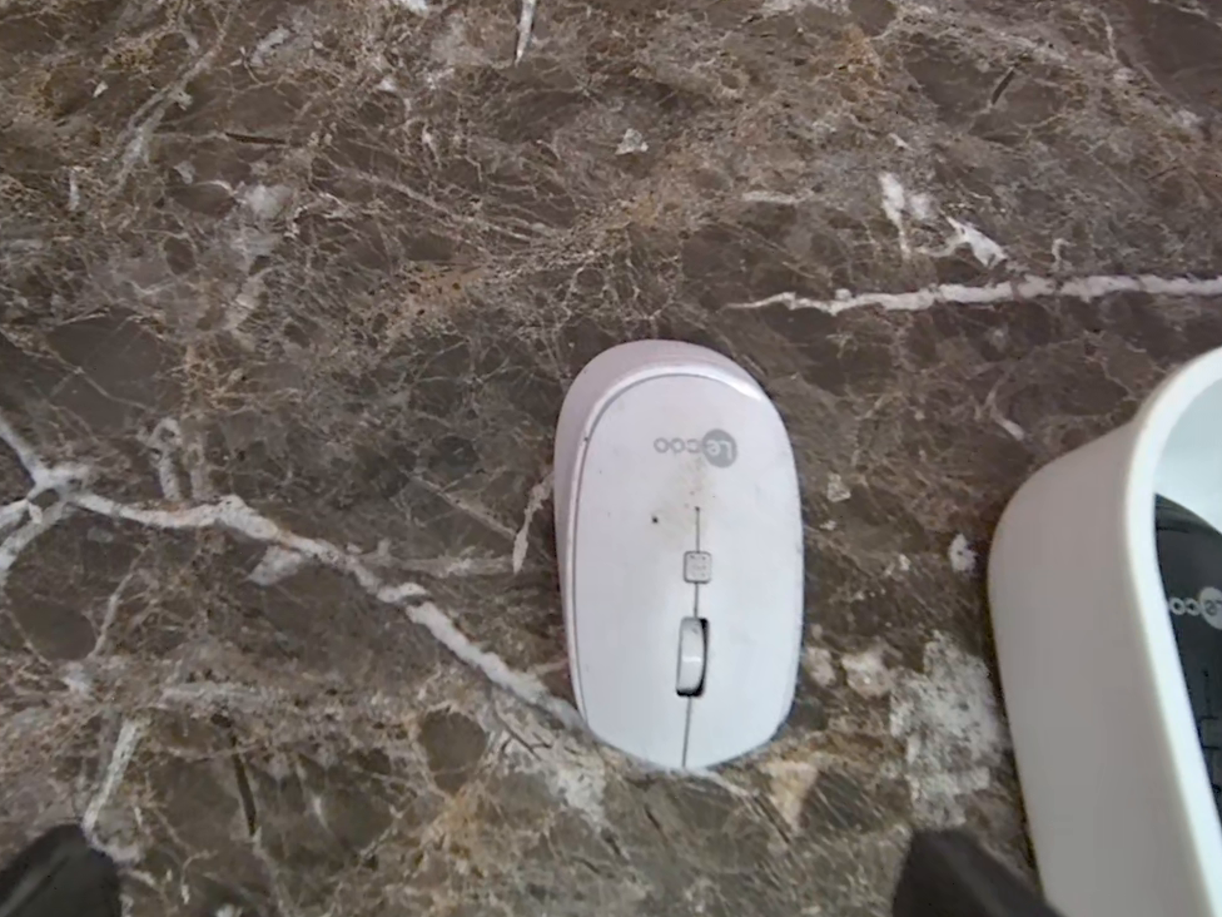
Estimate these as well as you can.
[request] Measure the width of the white mouse at pixel x=682, y=558 from the image. No need to be exact.
[reply] Close to 6 centimetres.
[request] What's the depth to the white mouse at pixel x=682, y=558? No need to be exact.
[reply] Close to 19 centimetres.
